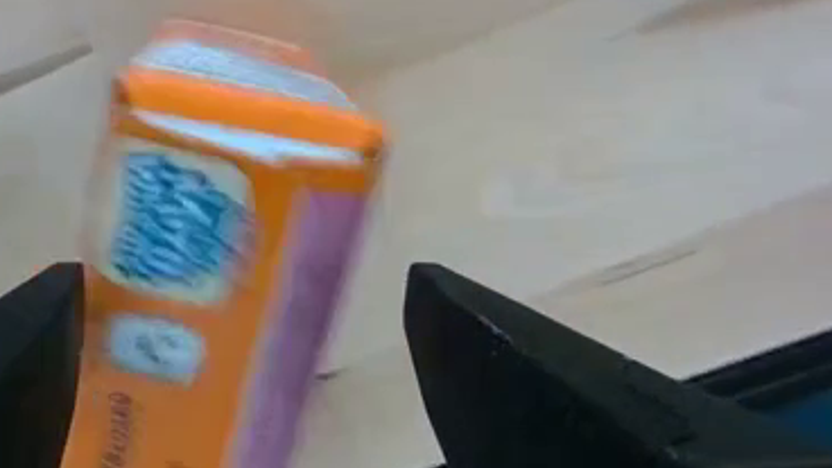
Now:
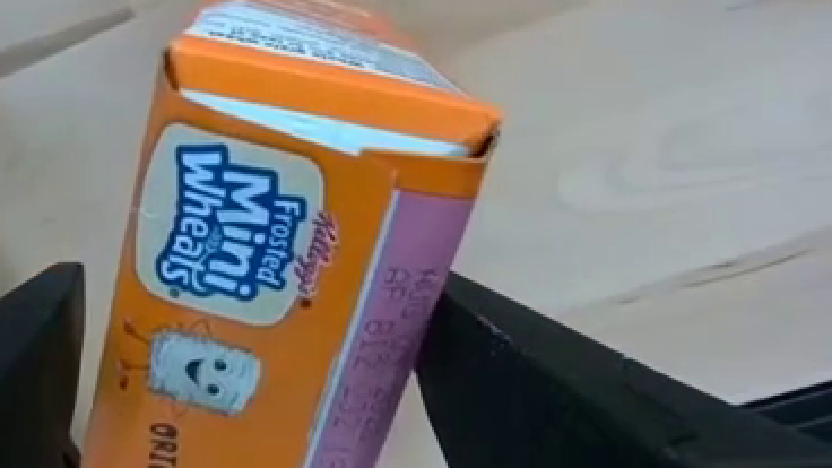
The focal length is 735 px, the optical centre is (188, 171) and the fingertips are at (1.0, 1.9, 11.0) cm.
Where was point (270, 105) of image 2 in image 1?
[203, 120]
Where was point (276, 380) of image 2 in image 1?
[215, 353]
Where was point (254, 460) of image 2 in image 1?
[196, 423]
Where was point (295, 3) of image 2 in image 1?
[228, 38]
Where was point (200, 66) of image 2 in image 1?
[145, 90]
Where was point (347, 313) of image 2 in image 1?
[266, 292]
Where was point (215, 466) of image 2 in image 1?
[163, 429]
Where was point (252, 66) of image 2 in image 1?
[188, 89]
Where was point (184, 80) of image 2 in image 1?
[133, 101]
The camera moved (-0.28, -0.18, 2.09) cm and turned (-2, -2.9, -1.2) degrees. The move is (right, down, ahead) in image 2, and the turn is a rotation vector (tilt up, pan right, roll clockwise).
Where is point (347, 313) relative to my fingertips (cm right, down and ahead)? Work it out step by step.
Match in image 1: (266, 292)
Lens distortion: small
Without the rotation = (266, 292) rotated by (2, 2.9, 1.2) degrees = (301, 268)
Shift in x = 301 − 347 = -46 px
Pixels from centre = 301 − 188 = 113 px
Depth = (focal length × move right − pixels from centre × move ahead) / shift = (735 × (-0.28) − 113 × 2.09) / (-46) = (-205.8 − 236.17) / (-46) = -441.97 / (-46) = 9.6 cm
Right of the camera = (x − centre x) × depth / focal length = (347 − 188) × 9.6 / 735 = 2.1 cm
Down from the camera = (y − centre y) × depth / focal length = (313 − 171) × 9.6 / 735 = 1.9 cm
Offset = (right, down, depth) − fingertips = (2.1, 1.9, 9.6) − (1.0, 1.9, 11.0) = (1.1, 0.0, -1.4) cm
Is that point where the fingertips would close? yes
